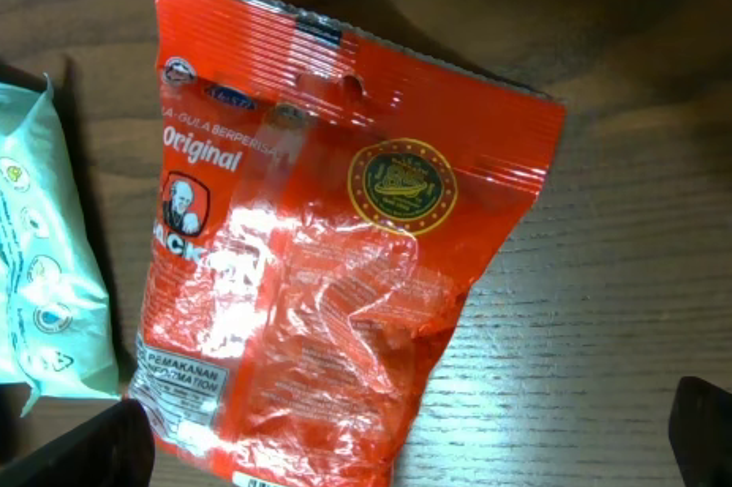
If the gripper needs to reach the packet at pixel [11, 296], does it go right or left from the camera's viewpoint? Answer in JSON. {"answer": "left"}
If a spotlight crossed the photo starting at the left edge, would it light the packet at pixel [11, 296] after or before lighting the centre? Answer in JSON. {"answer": "before"}
